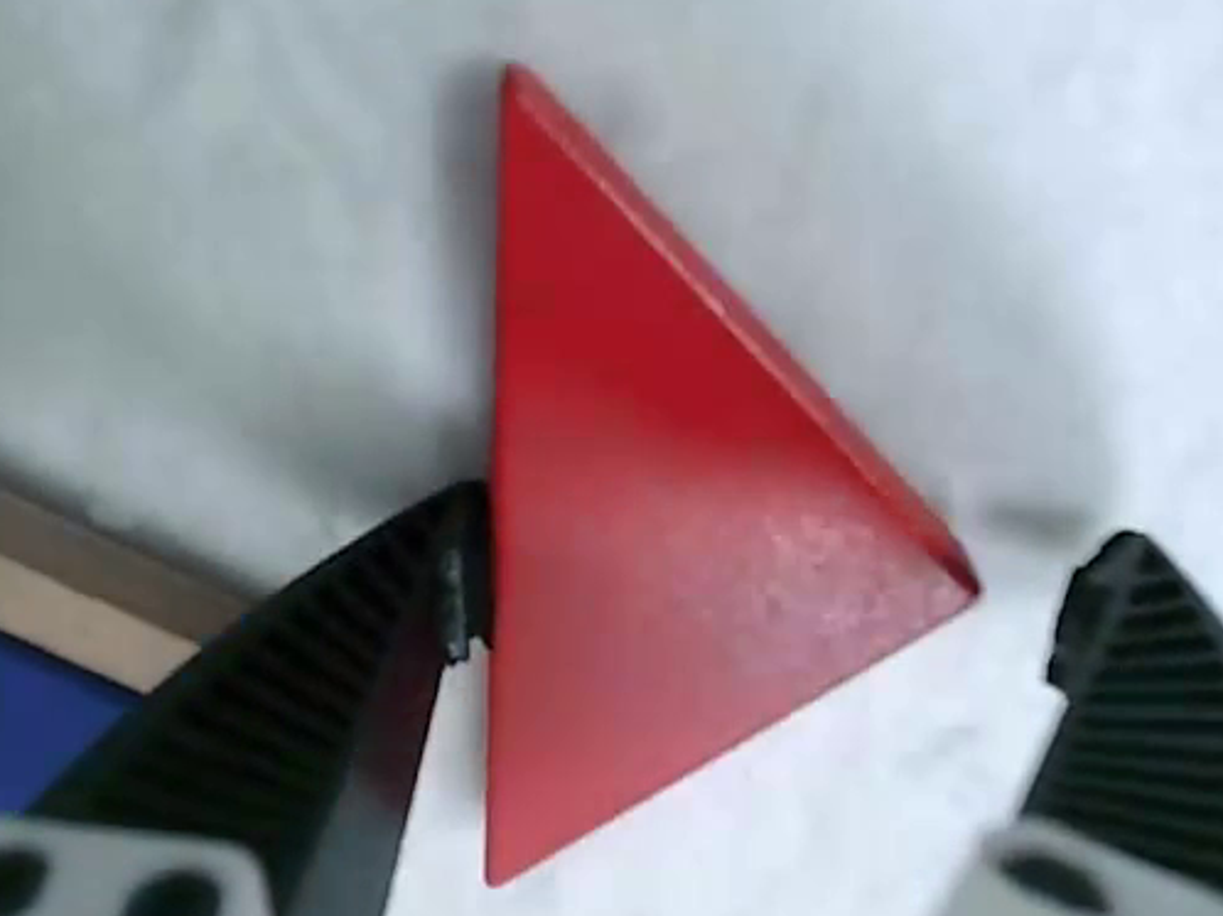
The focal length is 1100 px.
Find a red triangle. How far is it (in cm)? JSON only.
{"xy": [664, 482], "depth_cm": 11.2}
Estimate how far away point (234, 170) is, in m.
0.109
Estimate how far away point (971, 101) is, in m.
0.105
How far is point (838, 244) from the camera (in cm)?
11.2
